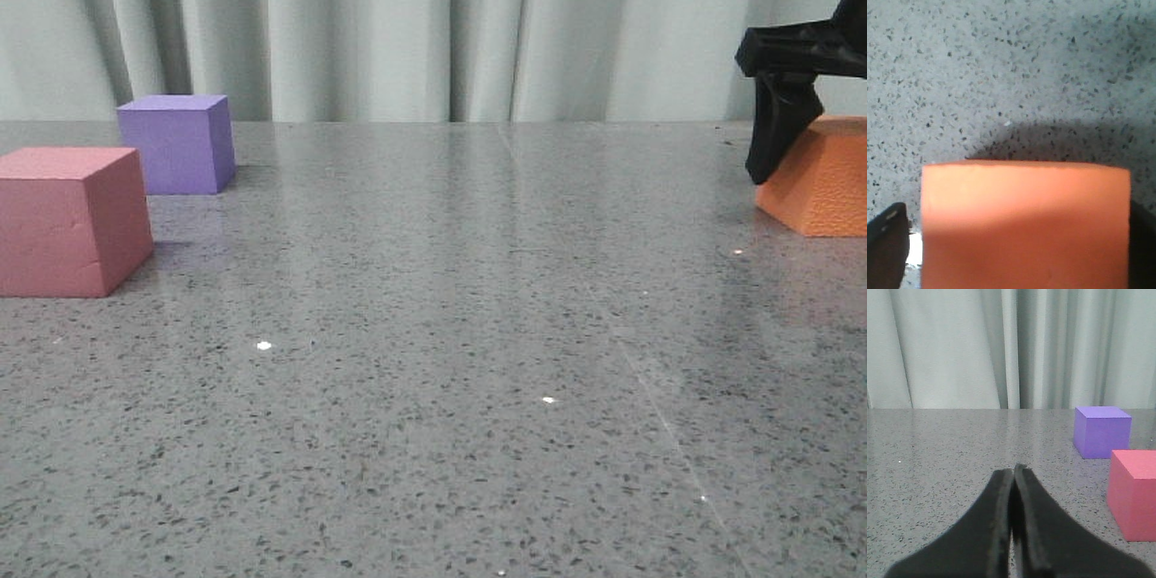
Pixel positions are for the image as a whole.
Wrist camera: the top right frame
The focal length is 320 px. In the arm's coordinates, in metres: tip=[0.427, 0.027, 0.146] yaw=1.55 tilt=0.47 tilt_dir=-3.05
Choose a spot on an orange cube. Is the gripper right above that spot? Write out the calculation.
Orange cube: at (1025, 228)
Going straight down, the gripper lands at: (1018, 224)
Error right in the picture ≈ 0.004 m
Error up in the picture ≈ 0.003 m
Picture right, in the arm's axes = (cos(yaw), sin(yaw)) = (cos(1.55), sin(1.55)) = (0.021, 1.000)
Picture up, in the arm's axes = (-sin(yaw), cos(yaw)) = (-1.000, 0.021)
Move = error right · picture right + error up · picture up = 0.004 · (0.021, 1.000) + 0.003 · (-1.000, 0.021) = (-0.003, 0.004) m
New position = tip + move = (0.427, 0.027) + (-0.003, 0.004) = (0.424, 0.031) m
Distance to move = √((-0.003)² + 0.004²) = 0.005 m
Lined up (within 0.02 m)? 0.005 < 0.02, so yes
